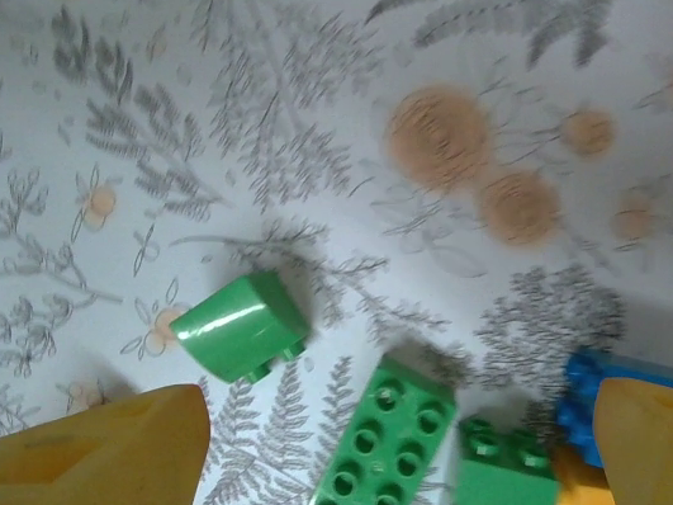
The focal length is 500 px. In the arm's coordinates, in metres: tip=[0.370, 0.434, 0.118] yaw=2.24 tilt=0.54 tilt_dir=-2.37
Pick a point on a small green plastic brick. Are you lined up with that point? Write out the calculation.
Small green plastic brick: pixel (404, 414)
Where the gripper would land: (415, 335)
Gap right in the image ≈ -0.004 m
Gap up in the image ≈ -0.024 m
Image right, in the arm's axes = (cos(yaw), sin(yaw)) = (cos(2.24), sin(2.24)) = (-0.620, 0.784)
Image up, in the arm's axes = (-sin(yaw), cos(yaw)) = (-0.784, -0.620)
Move = gap right × image right + gap up × image up = -0.004 × (-0.620, 0.784) + (-0.024) × (-0.784, -0.620) = (0.021, 0.012) m
Target = tip + move = (0.370, 0.434) + (0.021, 0.012) = (0.391, 0.446) m
Length of the move = √(0.021² + 0.012²) = 0.024 m
Lined up (within 0.02 m)? 0.024 ≥ 0.02, so no
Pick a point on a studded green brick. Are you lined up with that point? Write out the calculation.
Studded green brick: pixel (506, 482)
Where the gripper would land: (415, 335)
Gap right in the image ≈ 0.029 m
Gap up in the image ≈ -0.042 m
Image right, in the arm's axes = (cos(yaw), sin(yaw)) = (cos(2.24), sin(2.24)) = (-0.620, 0.784)
Image up, in the arm's axes = (-sin(yaw), cos(yaw)) = (-0.784, -0.620)
Move = gap right × image right + gap up × image up = 0.029 × (-0.620, 0.784) + (-0.042) × (-0.784, -0.620) = (0.015, 0.049) m
Target = tip + move = (0.370, 0.434) + (0.015, 0.049) = (0.385, 0.483) m
Length of the move = √(0.015² + 0.049²) = 0.051 m
Lined up (within 0.02 m)? 0.051 ≥ 0.02, so no
